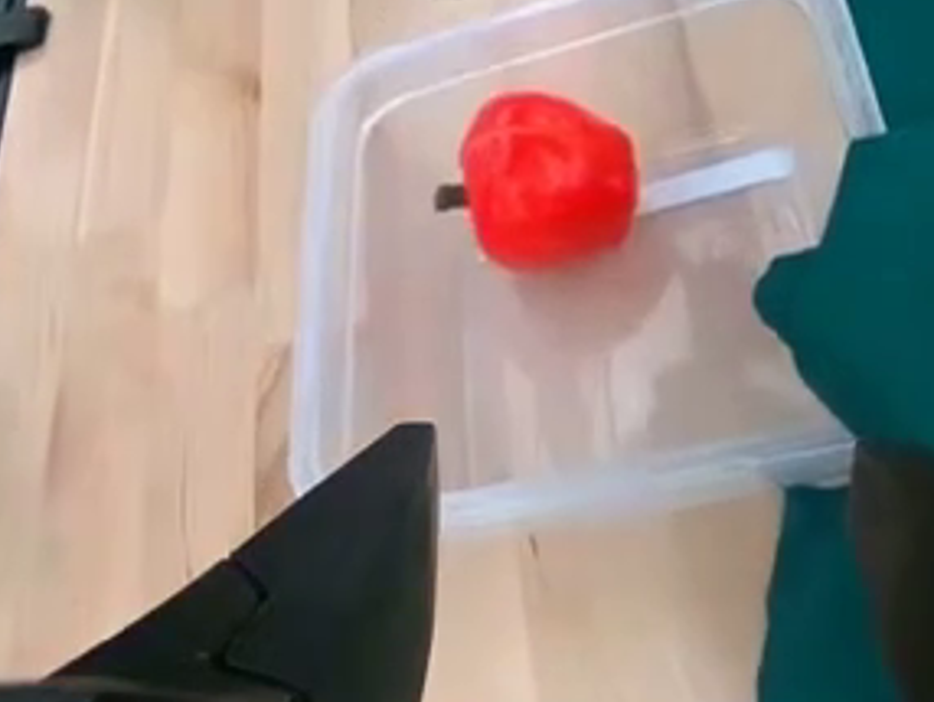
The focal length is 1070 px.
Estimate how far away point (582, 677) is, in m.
0.300
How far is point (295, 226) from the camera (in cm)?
42.6
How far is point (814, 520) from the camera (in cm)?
29.5
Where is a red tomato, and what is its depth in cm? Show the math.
Location: (547, 191)
Opposite edges: (461, 152), (627, 222)
Apparent size = √((627 - 461)² + (222 - 152)²) = 180 px
Physical size ≈ 5.7 cm
Depth = focal length × physical size / apparent size = 1070 × 5.7 / 180 = 33.9 cm
